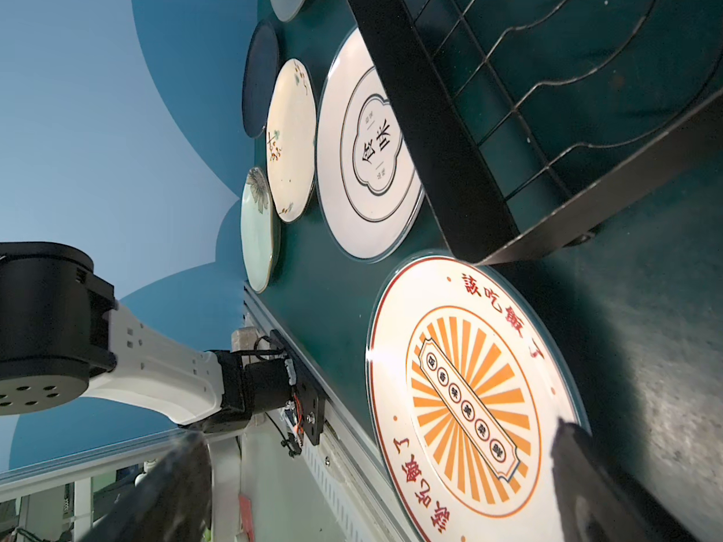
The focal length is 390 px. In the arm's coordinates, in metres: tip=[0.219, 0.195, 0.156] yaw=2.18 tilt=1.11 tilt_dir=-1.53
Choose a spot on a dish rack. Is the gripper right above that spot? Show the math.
Dish rack: pixel (584, 45)
Spot straight below the gripper: (656, 355)
Offset right in the picture ≈ -0.025 m
Offset up in the picture ≈ 0.138 m
Picture right, in the arm's axes = (cos(yaw), sin(yaw)) = (cos(2.18), sin(2.18)) = (-0.572, 0.820)
Picture up, in the arm's axes = (-sin(yaw), cos(yaw)) = (-0.820, -0.572)
Move = offset right × picture right + offset up × picture up = -0.025 × (-0.572, 0.820) + 0.138 × (-0.820, -0.572) = (-0.099, -0.099) m
Target = tip + move = (0.219, 0.195) + (-0.099, -0.099) = (0.120, 0.096) m
Length of the move = √((-0.099)² + (-0.099)²) = 0.140 m
Lined up (within 0.02 m)? 0.140 ≥ 0.02, so no
